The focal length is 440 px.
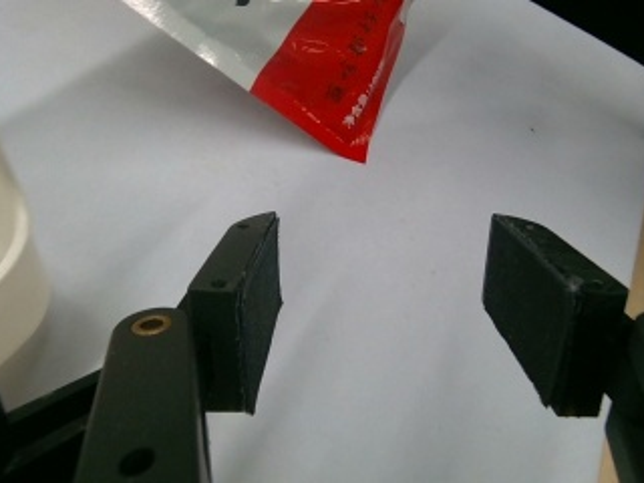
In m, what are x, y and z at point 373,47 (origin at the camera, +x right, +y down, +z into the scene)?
(0.029, -0.109, 0.243)

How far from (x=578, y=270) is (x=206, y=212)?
0.149m

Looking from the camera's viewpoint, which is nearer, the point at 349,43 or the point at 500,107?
the point at 349,43

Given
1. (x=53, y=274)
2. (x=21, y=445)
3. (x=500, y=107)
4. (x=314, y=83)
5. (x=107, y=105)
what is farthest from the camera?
(x=500, y=107)

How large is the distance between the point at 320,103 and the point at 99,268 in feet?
0.426

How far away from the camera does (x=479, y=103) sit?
26.6 centimetres

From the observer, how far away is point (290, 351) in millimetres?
167

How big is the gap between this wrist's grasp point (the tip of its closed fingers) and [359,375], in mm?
76

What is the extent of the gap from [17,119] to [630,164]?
0.339m

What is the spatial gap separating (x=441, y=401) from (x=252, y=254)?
0.121 m

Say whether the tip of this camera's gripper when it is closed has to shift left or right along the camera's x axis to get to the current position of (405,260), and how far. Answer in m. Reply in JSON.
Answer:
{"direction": "right", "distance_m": 0.024}

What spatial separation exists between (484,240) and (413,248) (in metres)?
0.040

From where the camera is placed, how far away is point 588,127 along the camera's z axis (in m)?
0.280

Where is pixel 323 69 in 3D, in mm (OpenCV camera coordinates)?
(1, -92, 234)

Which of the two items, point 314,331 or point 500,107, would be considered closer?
point 314,331

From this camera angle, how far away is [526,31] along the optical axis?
0.319 metres

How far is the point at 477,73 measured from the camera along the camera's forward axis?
28.0cm

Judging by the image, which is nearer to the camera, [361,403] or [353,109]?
[361,403]

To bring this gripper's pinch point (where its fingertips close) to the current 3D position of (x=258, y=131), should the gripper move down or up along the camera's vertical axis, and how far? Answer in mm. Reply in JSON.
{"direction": "up", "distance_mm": 56}

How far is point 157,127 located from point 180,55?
5.1cm

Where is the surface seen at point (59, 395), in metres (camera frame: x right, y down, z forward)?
(-0.040, 0.023, 0.068)

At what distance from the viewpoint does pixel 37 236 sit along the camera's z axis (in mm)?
168

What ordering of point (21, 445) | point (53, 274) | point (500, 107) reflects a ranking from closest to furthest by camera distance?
1. point (21, 445)
2. point (53, 274)
3. point (500, 107)

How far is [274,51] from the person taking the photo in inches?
9.07

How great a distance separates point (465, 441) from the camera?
0.541 ft

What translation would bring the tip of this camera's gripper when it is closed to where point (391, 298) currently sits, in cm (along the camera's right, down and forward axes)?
(1.5, 2.3, 7.6)

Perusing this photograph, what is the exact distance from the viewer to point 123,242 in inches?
6.84
